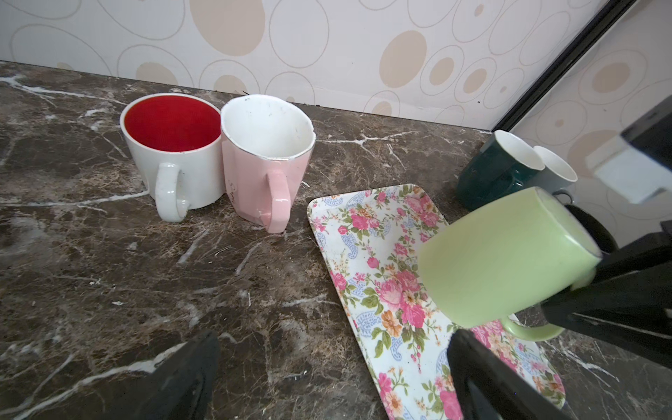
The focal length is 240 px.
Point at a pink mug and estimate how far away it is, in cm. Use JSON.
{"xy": [267, 128], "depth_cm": 24.7}
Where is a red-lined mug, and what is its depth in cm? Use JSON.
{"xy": [169, 124], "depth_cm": 24.9}
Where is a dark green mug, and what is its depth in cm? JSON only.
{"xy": [507, 162], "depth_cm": 34.2}
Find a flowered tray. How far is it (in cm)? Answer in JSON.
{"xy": [372, 226], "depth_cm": 32.4}
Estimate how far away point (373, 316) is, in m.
0.251
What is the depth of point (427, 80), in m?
0.546
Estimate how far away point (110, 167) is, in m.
0.260
